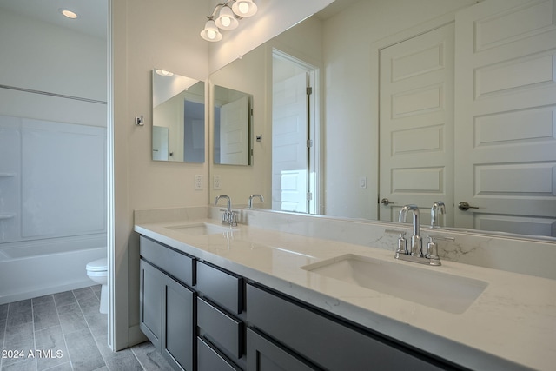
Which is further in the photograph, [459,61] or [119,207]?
[119,207]

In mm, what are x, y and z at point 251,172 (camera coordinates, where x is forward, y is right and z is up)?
(1954, -190, 94)

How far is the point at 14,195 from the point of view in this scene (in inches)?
112

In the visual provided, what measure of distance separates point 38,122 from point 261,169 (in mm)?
2757

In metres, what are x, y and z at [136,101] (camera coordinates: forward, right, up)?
(1.83, -0.95, 0.57)

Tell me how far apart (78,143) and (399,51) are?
3546 millimetres

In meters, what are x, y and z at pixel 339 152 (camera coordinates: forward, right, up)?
(1.36, 0.31, 0.17)

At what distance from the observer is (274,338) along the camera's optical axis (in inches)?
31.9

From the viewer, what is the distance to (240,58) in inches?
76.9

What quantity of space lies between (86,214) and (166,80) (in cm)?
231

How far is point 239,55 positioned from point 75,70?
7.81 feet

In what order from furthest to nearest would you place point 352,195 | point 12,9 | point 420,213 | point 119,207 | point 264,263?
point 12,9
point 119,207
point 352,195
point 420,213
point 264,263

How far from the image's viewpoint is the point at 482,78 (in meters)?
0.94

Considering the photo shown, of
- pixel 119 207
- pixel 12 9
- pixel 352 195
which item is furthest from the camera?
pixel 12 9

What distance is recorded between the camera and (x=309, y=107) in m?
1.51

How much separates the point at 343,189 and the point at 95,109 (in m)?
3.31

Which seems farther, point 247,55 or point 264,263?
point 247,55

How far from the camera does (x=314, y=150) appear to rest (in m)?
1.48

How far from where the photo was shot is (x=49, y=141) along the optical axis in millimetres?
3035

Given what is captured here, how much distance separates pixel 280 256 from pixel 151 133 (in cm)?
141

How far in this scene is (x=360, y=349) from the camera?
23.6 inches

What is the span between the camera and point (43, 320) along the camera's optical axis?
212 centimetres

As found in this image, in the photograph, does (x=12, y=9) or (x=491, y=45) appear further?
(x=12, y=9)
